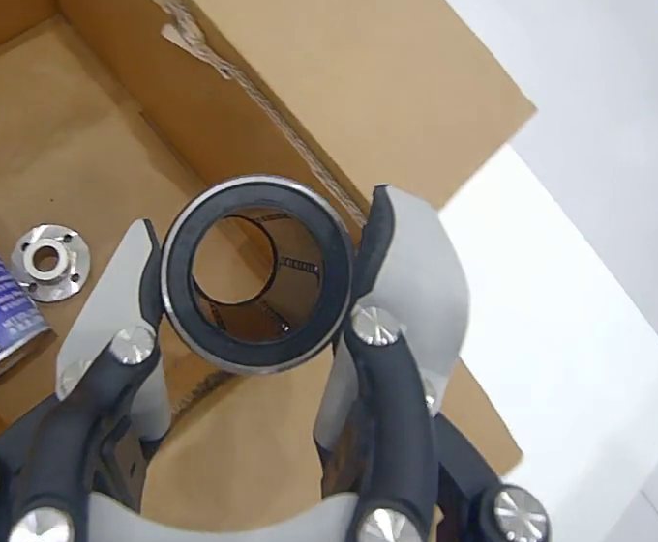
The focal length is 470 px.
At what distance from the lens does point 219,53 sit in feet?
0.719

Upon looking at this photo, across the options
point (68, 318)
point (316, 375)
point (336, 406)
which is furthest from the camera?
point (68, 318)

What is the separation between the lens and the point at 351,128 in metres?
0.229

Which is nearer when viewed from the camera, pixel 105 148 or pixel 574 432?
pixel 105 148

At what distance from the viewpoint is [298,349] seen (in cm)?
11.3

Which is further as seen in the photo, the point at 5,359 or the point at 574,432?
the point at 574,432

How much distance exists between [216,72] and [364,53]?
7.8cm

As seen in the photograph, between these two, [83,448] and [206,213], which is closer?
[83,448]

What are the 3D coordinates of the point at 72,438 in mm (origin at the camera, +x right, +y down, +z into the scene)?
(-40, 27, 69)

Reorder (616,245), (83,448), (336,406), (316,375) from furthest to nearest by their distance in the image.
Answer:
(616,245) > (316,375) > (336,406) > (83,448)

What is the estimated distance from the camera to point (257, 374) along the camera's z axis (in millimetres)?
113

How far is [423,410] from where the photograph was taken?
0.263 feet

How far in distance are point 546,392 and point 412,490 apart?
0.426m

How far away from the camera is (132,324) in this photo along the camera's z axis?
0.291 feet

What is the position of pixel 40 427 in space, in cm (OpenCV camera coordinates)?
(-4.7, 2.6, 7.1)

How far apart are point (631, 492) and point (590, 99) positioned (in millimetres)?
1376

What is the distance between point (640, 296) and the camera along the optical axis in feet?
4.688

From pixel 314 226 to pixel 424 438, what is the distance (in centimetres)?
5.5

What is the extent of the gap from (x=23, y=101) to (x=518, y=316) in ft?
1.510

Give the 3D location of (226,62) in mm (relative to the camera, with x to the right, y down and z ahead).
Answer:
(-50, -105, 218)

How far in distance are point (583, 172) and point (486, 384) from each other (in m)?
1.224

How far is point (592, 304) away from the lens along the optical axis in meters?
0.490

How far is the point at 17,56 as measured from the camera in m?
0.310
